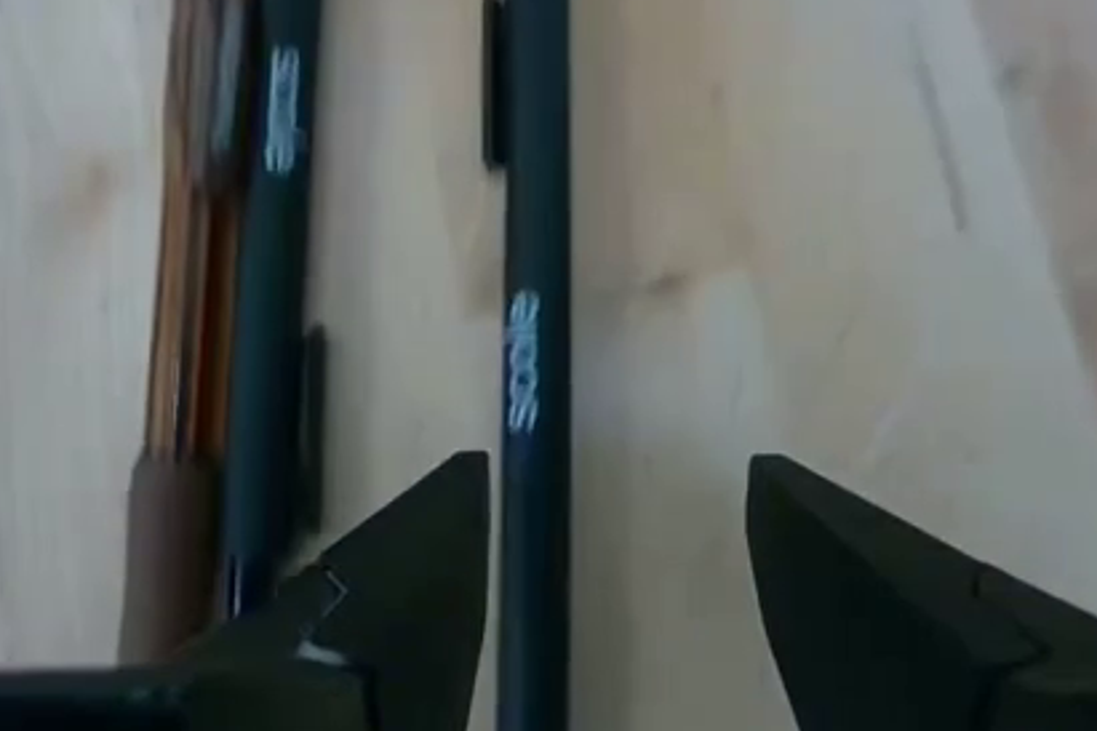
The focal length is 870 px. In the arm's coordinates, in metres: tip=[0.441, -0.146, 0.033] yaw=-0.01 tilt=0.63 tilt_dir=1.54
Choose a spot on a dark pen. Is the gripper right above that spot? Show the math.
Dark pen: pixel (276, 356)
Spot straight below the gripper: (610, 504)
Gap right in the picture ≈ -0.048 m
Gap up in the picture ≈ 0.021 m
Picture right, in the arm's axes = (cos(yaw), sin(yaw)) = (cos(-0.01), sin(-0.01)) = (1.000, -0.010)
Picture up, in the arm's axes = (-sin(yaw), cos(yaw)) = (0.010, 1.000)
Move = gap right × picture right + gap up × picture up = -0.048 × (1.000, -0.010) + 0.021 × (0.010, 1.000) = (-0.048, 0.021) m
Goal = tip + move = (0.441, -0.146) + (-0.048, 0.021) = (0.393, -0.125) m
Length of the move = √((-0.048)² + 0.021²) = 0.052 m
Lined up (within 0.02 m)? 0.052 ≥ 0.02, so no
